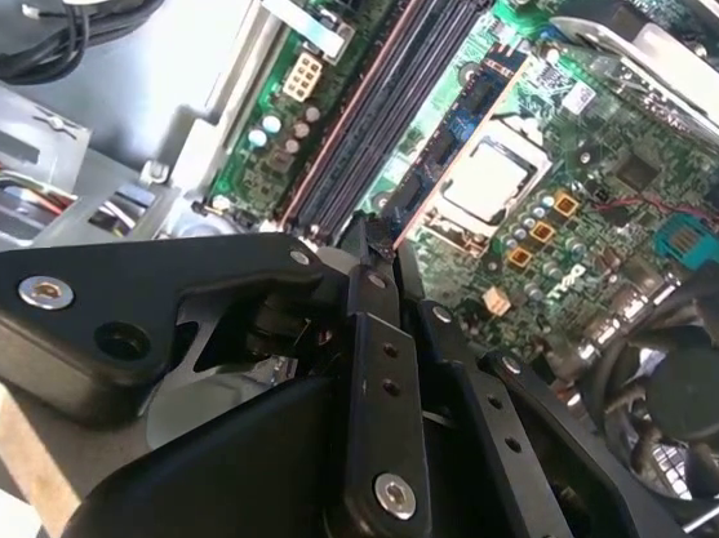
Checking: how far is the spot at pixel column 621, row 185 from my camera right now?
10.7 inches
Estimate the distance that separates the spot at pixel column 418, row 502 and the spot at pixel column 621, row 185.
10.1 inches
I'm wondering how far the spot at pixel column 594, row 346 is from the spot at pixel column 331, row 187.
7.8 inches
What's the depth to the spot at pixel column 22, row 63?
8.6 inches
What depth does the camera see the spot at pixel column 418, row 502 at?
2.5 inches
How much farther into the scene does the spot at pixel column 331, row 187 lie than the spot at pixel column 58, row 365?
7.6 inches
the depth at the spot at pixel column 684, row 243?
10.7 inches
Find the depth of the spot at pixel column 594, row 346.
12.7 inches
